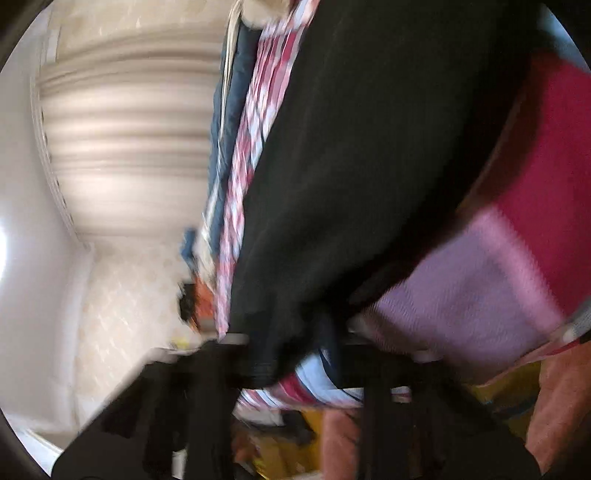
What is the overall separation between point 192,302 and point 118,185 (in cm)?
131.4

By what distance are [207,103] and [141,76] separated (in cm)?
57.6

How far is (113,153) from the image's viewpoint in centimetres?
135.8

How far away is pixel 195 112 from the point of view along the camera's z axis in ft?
4.481

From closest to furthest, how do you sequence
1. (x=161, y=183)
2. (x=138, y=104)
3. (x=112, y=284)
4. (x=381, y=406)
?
(x=381, y=406) → (x=138, y=104) → (x=161, y=183) → (x=112, y=284)

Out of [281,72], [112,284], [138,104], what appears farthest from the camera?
[112,284]

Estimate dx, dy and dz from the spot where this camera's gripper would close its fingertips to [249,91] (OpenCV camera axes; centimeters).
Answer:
(-15.3, -52.5, 49.8)

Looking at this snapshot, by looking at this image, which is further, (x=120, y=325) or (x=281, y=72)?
(x=120, y=325)

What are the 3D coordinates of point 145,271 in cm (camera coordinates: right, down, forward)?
(-177.5, 38.6, 226.1)

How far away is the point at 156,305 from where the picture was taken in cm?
211.4

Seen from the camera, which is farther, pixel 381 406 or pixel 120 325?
pixel 120 325

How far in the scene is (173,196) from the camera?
183.4 cm

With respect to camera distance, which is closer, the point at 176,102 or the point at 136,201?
the point at 176,102

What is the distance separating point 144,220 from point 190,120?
117.2 cm

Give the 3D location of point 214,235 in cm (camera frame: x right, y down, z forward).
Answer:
(-43.8, -2.0, 118.3)

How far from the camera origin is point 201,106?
52.99 inches

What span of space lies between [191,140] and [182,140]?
0.254 ft

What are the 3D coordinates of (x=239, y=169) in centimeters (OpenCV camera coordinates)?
(-15.4, -19.2, 59.3)

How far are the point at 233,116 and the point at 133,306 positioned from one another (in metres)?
2.346

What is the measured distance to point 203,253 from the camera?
1.434 meters

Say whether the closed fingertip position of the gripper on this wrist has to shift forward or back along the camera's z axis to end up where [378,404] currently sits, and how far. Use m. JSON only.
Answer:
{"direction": "back", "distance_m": 0.080}

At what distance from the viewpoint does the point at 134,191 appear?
5.444 feet

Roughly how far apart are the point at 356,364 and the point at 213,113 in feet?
3.427

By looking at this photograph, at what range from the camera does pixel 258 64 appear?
0.536m

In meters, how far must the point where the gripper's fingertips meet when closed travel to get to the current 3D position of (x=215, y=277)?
1.450

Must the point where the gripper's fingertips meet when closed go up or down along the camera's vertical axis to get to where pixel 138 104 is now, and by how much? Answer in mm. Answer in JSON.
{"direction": "up", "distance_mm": 1025}

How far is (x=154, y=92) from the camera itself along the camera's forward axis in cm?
112.5
